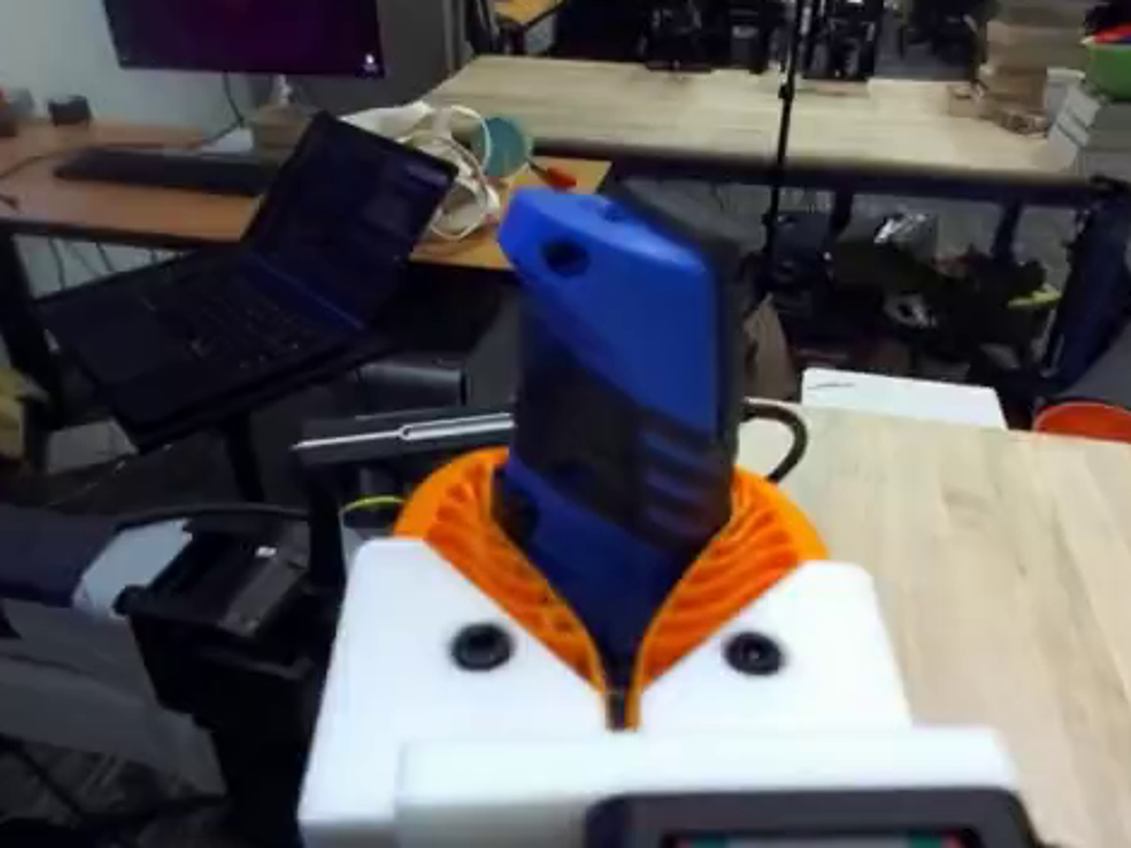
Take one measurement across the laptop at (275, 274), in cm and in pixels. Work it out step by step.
Physical size ~ 40.9 cm
Endpoints: (102, 392), (444, 161)
Size in pixels = sqrt((444 - 102)**2 + (392 - 161)**2) = 413 px
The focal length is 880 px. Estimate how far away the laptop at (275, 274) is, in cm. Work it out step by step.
Distance from the camera = focal length * physical size / size in pixels = 880 * 40.9 / 413 = 87.1 cm
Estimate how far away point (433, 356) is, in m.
1.455
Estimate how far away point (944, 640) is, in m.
0.608
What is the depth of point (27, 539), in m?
0.375
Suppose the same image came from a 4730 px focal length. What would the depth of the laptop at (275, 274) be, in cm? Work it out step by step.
Distance from the camera = focal length * physical size / size in pixels = 4730 * 40.9 / 413 = 468.4 cm
